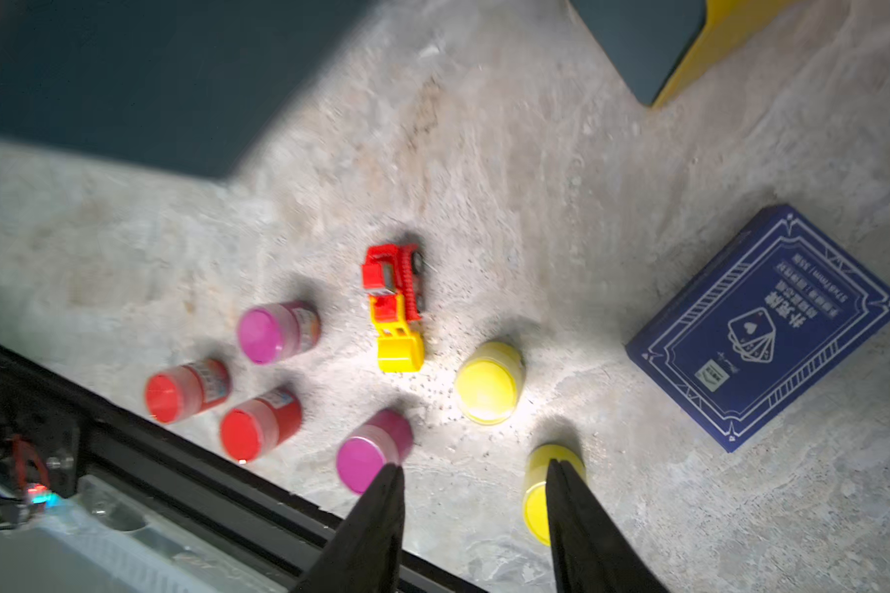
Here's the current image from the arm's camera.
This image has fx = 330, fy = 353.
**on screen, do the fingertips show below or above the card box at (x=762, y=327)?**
In the image, the fingertips are below the card box at (x=762, y=327).

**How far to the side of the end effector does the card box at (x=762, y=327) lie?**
For the card box at (x=762, y=327): 0.130 m to the right.

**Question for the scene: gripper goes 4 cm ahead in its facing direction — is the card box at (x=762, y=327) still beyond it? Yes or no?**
Yes.

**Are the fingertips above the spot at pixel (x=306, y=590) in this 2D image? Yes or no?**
Yes.

